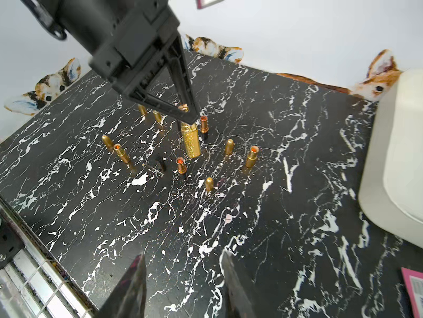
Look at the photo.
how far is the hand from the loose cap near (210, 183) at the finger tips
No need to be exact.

about 11 in

